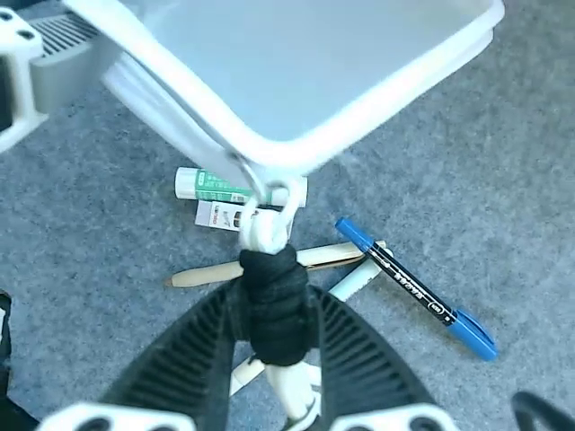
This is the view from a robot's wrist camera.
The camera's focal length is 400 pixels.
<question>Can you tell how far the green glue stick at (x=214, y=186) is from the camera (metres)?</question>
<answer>around 0.253 m</answer>
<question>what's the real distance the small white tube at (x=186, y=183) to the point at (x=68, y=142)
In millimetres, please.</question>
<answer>around 86 mm</answer>
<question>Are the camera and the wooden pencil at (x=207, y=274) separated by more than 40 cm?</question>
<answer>no</answer>
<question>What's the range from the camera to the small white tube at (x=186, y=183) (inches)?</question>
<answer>around 9.9 in</answer>
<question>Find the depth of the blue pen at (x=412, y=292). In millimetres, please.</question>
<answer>around 261 mm</answer>
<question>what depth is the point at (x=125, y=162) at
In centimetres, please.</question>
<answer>around 26.7 cm</answer>
